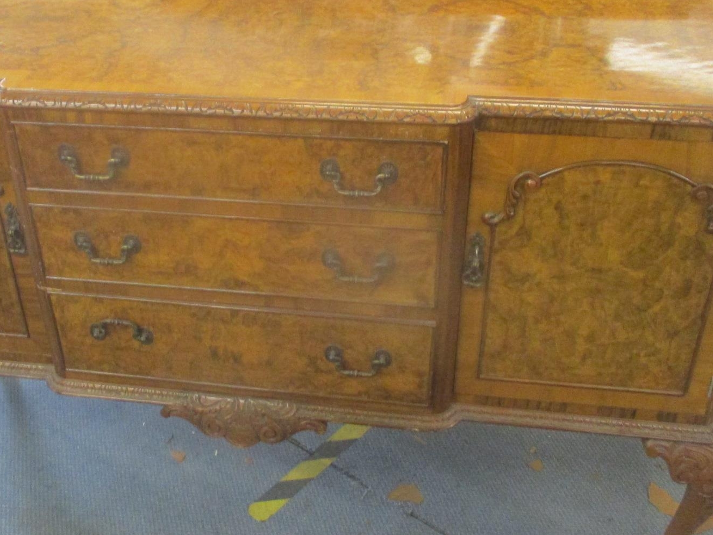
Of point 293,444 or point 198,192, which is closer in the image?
point 198,192

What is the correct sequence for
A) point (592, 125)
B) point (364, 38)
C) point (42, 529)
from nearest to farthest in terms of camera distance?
point (592, 125)
point (364, 38)
point (42, 529)

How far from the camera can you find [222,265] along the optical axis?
4.33 feet

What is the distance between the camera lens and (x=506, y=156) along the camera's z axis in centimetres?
117

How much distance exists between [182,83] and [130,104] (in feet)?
0.27

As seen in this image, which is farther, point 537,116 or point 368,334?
point 368,334

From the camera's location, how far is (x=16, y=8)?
143 centimetres

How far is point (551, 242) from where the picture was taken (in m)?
1.24

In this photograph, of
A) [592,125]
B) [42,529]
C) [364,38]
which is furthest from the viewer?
[42,529]

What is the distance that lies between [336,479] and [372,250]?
0.76 meters

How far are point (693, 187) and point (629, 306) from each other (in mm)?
211

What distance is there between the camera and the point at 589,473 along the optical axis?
74.3 inches

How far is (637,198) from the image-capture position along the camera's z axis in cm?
118

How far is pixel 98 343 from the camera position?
4.72ft

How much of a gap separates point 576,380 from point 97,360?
79 centimetres

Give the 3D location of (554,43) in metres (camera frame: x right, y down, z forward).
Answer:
(0.29, -0.34, 1.30)

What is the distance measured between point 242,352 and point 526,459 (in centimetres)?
80

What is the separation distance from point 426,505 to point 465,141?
93cm

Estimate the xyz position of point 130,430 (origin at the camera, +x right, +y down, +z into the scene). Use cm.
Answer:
(-52, 37, 195)

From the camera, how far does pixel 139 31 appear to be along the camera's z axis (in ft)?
4.42

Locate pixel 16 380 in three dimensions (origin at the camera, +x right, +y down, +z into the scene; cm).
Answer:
(-83, 28, 205)

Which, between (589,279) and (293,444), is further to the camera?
(293,444)

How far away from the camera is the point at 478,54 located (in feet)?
4.15
